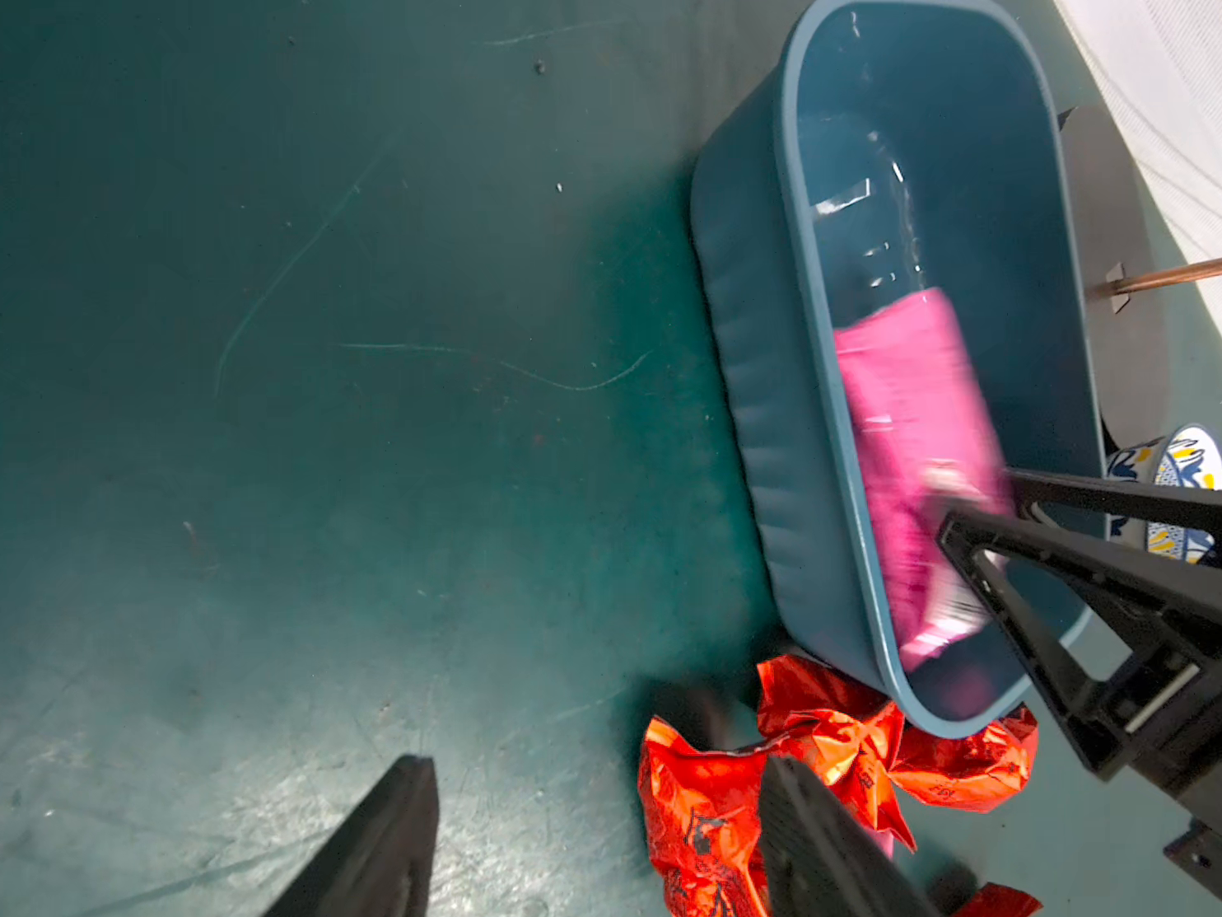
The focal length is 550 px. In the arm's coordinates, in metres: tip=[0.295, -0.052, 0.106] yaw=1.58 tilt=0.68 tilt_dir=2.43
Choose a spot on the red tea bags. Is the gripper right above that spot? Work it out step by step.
Red tea bags: at (701, 830)
Where the gripper would land: (463, 656)
Gap right in the picture ≈ 0.071 m
Gap up in the picture ≈ -0.055 m
Picture right, in the arm's axes = (cos(yaw), sin(yaw)) = (cos(1.58), sin(1.58)) = (-0.009, 1.000)
Picture up, in the arm's axes = (-sin(yaw), cos(yaw)) = (-1.000, -0.009)
Move = gap right · picture right + gap up · picture up = 0.071 · (-0.009, 1.000) + (-0.055) · (-1.000, -0.009) = (0.054, 0.071) m
Target = tip + move = (0.295, -0.052) + (0.054, 0.071) = (0.349, 0.019) m
Length of the move = √(0.054² + 0.071²) = 0.089 m
Lined up (within 0.02 m)? 0.089 ≥ 0.02, so no
